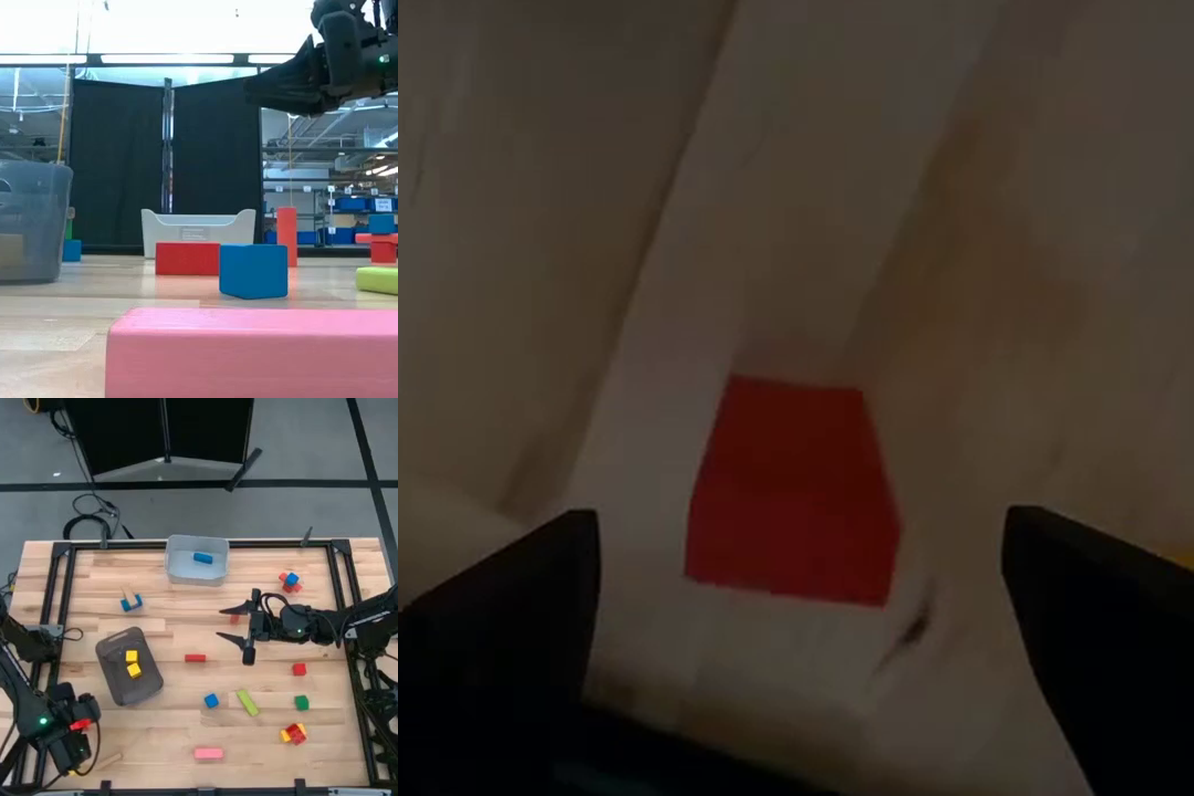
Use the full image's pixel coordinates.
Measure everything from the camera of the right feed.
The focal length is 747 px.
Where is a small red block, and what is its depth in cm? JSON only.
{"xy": [791, 489], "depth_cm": 11.7}
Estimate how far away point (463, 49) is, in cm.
14.7
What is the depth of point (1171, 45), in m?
0.14
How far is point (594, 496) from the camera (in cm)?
17.9
